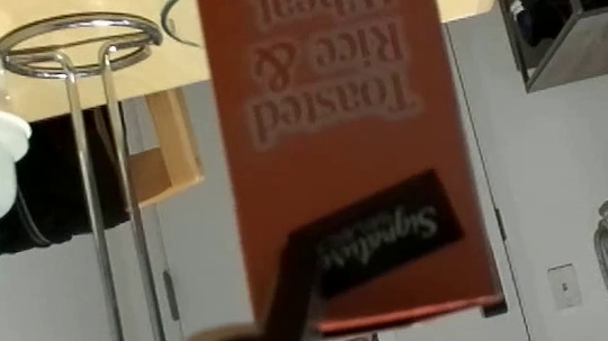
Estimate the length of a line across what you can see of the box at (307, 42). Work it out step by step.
Physical size ≈ 4.7 cm
Edge pixels: (210, 62), (437, 16)
Size in the image = √((437 − 210)² + (62 − 16)²) = 232 px
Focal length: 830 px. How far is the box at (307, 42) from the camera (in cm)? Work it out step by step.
Depth = focal length × physical size ÷ size in the image = 830 × 4.7 ÷ 232 = 16.8 cm
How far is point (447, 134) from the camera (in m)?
0.162
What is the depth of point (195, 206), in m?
2.301
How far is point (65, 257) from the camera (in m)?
1.903
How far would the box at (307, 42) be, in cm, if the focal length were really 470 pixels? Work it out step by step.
Depth = focal length × physical size ÷ size in the image = 470 × 4.7 ÷ 232 = 9.5 cm
